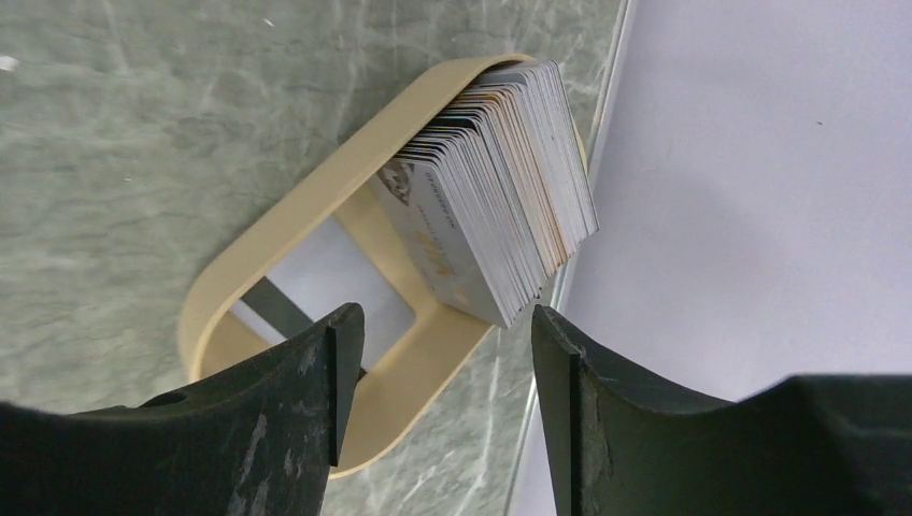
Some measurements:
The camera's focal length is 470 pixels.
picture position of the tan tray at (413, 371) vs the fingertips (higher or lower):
Lower.
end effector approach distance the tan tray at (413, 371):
0.018 metres.
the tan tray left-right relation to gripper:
Left.
